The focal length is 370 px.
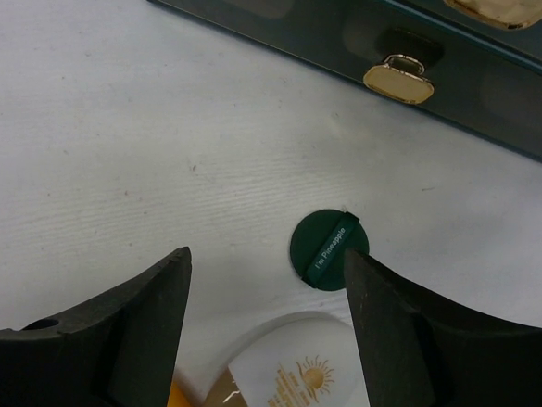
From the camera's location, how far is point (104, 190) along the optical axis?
0.220 metres

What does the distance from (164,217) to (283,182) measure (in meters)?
0.078

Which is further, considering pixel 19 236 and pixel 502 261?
pixel 502 261

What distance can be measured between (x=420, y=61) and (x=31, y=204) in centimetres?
23.8

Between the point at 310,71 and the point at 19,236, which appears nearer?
the point at 19,236

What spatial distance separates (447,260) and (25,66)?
300mm

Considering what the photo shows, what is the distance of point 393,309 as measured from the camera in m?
0.090

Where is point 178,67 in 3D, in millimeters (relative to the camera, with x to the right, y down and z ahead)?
(-60, -89, 236)

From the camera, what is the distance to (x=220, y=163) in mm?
233

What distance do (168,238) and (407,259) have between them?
0.515ft

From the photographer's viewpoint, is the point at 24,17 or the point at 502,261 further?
the point at 502,261

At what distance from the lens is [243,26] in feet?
0.755

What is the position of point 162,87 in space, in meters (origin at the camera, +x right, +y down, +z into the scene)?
(-0.069, -0.074, 0.232)

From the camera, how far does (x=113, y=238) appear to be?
21.7 centimetres

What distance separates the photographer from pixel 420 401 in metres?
0.075

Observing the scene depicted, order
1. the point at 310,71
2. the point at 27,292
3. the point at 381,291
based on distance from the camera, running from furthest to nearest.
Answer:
the point at 310,71 → the point at 27,292 → the point at 381,291

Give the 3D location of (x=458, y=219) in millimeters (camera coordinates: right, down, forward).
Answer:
(131, 11, 254)

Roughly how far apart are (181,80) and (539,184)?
268mm

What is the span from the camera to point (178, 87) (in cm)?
23.4

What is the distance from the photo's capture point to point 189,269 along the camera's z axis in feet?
0.498

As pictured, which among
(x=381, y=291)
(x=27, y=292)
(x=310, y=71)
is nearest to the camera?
(x=381, y=291)

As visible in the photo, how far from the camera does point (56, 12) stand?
0.227m

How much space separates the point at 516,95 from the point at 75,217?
0.866 feet
